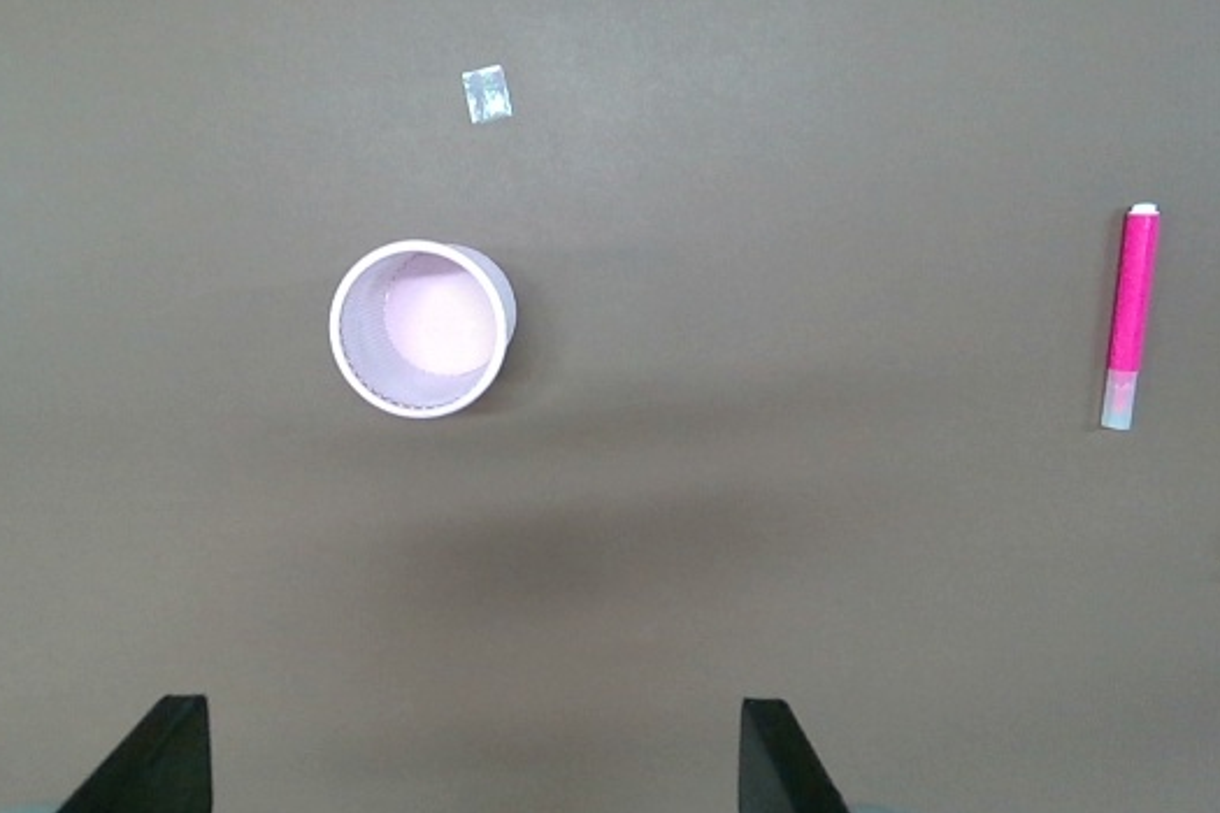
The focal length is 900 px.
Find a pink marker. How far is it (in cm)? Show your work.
Location: (1132, 317)
Endpoints: (1117, 428), (1143, 204)
Span in the image = sqrt((1143 - 1117)**2 + (428 - 204)**2) = 226 px
Real span ~ 13.1 cm
Distance from the camera = focal length * real span / span in the image = 900 * 13.1 / 226 = 52.2 cm
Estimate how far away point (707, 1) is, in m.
0.506
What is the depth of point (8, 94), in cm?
53.5
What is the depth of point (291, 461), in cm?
56.9
